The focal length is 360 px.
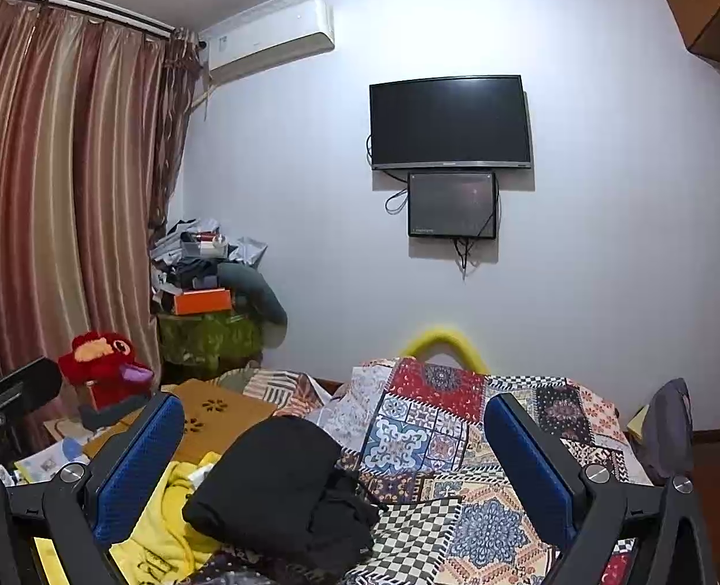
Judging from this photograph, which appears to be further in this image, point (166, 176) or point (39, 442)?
point (166, 176)

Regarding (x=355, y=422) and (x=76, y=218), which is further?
(x=76, y=218)

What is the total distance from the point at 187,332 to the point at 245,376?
0.554 m

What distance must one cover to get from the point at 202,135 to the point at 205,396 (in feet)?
5.971

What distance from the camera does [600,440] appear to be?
2.058ft

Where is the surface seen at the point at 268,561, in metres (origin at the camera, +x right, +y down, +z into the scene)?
(-0.122, 0.384, 0.387)

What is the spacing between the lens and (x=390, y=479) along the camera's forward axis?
23.48 inches

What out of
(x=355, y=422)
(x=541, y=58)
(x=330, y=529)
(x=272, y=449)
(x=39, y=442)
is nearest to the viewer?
(x=330, y=529)

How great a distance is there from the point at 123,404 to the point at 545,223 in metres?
1.816

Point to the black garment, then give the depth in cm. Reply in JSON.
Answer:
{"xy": [284, 487], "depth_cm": 45.2}

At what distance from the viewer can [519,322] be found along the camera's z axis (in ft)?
4.957

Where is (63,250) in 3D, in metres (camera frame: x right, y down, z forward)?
(-1.376, -0.208, 1.228)

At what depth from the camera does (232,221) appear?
2.008 m

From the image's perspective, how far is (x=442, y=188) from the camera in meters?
1.481

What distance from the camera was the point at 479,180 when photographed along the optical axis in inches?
55.81

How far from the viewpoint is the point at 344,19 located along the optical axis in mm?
1571

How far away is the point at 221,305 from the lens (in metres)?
1.582

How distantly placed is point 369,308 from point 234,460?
131.3 centimetres
